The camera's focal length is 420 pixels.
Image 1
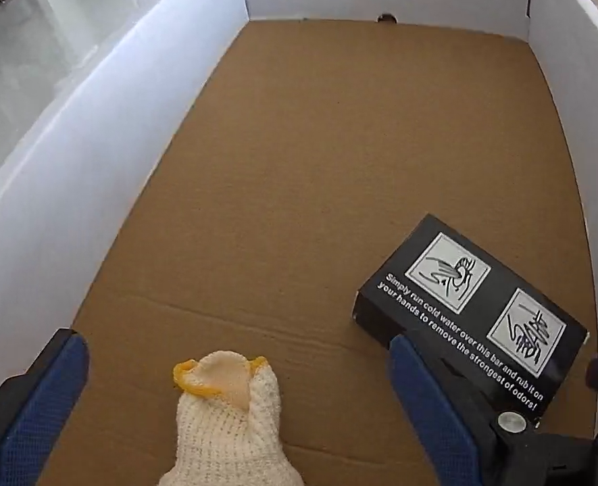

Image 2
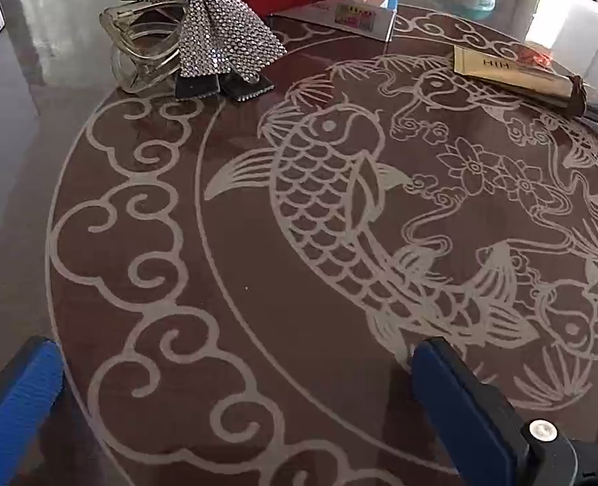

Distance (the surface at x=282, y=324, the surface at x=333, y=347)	0.017 m
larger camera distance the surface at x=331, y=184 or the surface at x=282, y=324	the surface at x=331, y=184
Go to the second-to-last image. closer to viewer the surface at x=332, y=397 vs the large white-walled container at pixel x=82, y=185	the surface at x=332, y=397
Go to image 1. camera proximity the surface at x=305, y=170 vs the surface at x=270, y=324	the surface at x=270, y=324
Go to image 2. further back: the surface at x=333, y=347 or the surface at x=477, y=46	the surface at x=477, y=46
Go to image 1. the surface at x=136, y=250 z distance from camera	0.263 m
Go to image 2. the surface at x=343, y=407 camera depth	0.112 m
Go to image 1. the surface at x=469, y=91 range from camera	0.304 m
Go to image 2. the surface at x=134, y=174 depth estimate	0.147 m
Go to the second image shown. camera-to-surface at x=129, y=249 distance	0.130 m
